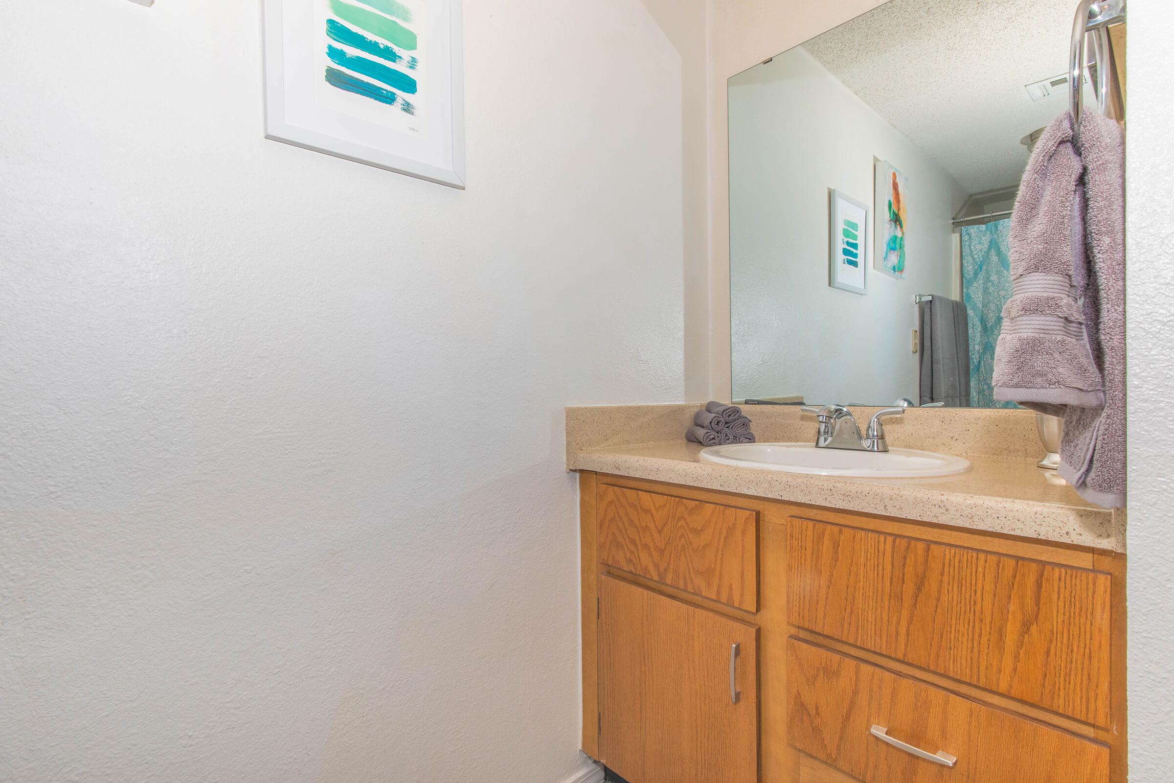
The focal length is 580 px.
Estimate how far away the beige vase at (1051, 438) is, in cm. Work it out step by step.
Edge pixels: (1050, 415), (1045, 468)
Real size ≈ 9.4 cm
Size in pixels = √((1050 − 1045)² + (468 − 415)²) = 53 px
Depth = focal length × real size ÷ size in pixels = 580 × 9.4 ÷ 53 = 102.9 cm
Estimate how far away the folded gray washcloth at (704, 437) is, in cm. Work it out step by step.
Edge pixels: (686, 432), (719, 441)
Real size ≈ 8.8 cm
Size in pixels = √((719 − 686)² + (441 − 432)²) = 34 px
Depth = focal length × real size ÷ size in pixels = 580 × 8.8 ÷ 34 = 150.1 cm
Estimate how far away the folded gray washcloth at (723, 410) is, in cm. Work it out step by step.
Edge pixels: (705, 407), (742, 416)
Real size ≈ 10.0 cm
Size in pixels = √((742 − 705)² + (416 − 407)²) = 38 px
Depth = focal length × real size ÷ size in pixels = 580 × 10.0 ÷ 38 = 152.6 cm
